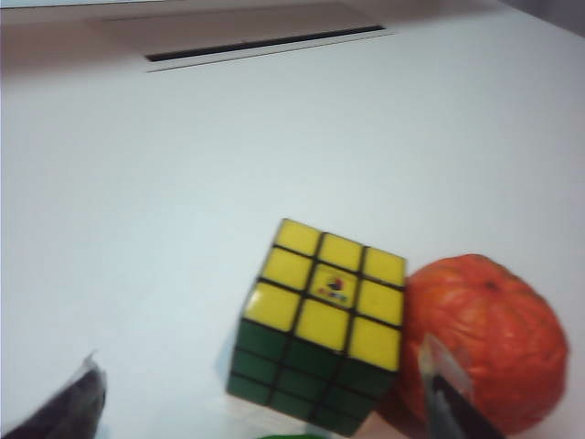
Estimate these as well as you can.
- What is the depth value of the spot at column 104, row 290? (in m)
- 0.202 m.
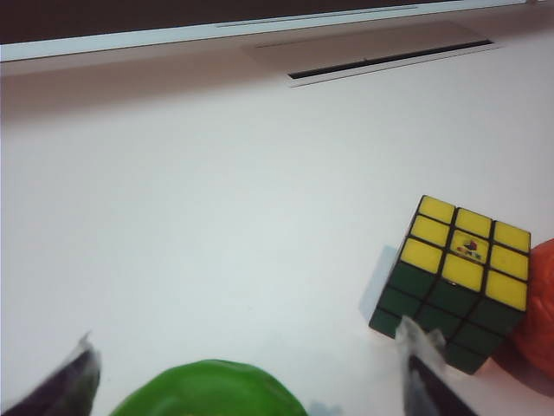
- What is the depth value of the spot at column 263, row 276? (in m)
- 0.238 m.
